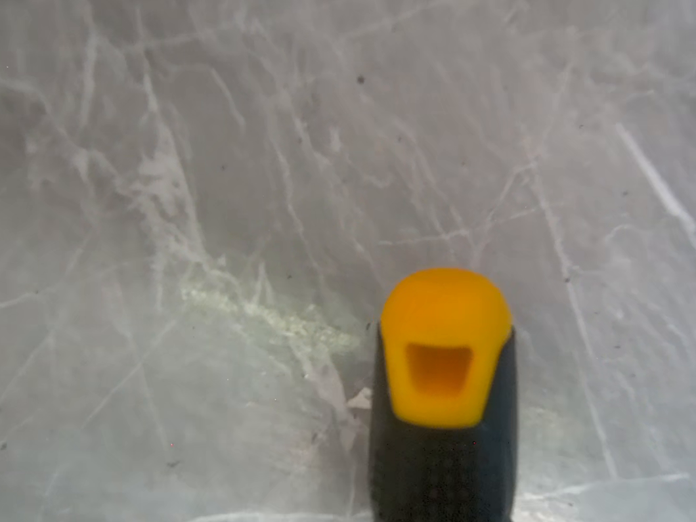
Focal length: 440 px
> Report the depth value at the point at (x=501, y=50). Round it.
10 centimeters.
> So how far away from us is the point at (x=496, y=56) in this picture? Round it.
11 centimeters.
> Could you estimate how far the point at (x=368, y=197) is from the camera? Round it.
11 centimeters.
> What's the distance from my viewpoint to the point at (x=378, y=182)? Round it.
11 centimeters.
